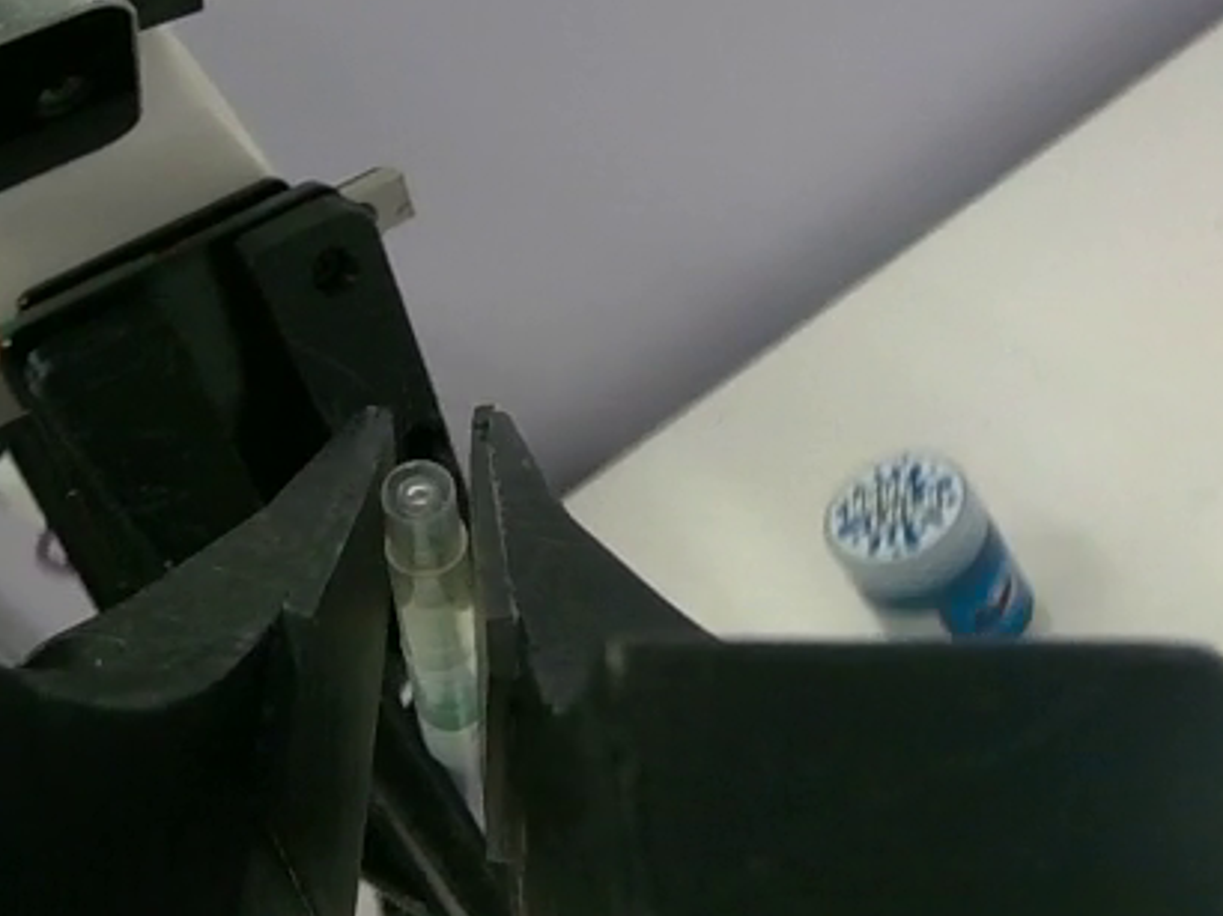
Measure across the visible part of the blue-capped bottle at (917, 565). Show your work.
True size ≈ 5.7 cm
Opposite edges: (867, 595), (991, 523)
Size in the image = √((991 − 867)² + (595 − 523)²) = 143 px
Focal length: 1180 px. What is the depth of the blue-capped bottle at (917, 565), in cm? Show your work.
Depth = focal length × true size ÷ size in the image = 1180 × 5.7 ÷ 143 = 47.0 cm
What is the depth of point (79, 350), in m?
0.170
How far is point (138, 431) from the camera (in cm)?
17.3
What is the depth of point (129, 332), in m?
0.173
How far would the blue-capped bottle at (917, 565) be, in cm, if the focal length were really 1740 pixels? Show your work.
Depth = focal length × true size ÷ size in the image = 1740 × 5.7 ÷ 143 = 69.4 cm
